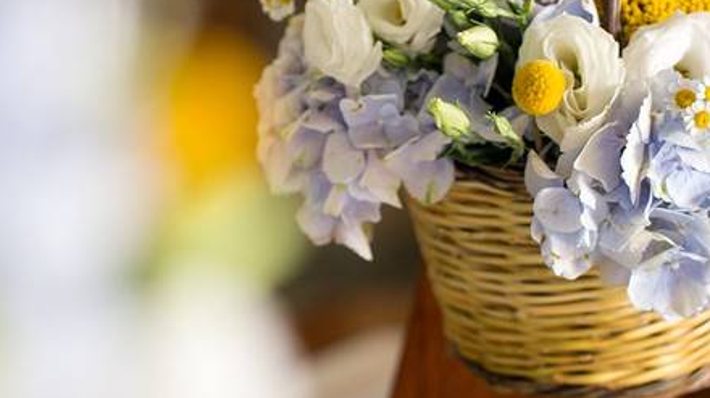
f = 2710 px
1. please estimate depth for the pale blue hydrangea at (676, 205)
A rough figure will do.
114 cm.
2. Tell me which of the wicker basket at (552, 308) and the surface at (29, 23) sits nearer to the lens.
The surface at (29, 23).
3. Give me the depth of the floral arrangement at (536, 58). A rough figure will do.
116 cm.
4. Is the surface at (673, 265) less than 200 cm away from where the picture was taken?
Yep.
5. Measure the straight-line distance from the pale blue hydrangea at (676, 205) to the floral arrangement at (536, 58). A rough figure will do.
9 cm.
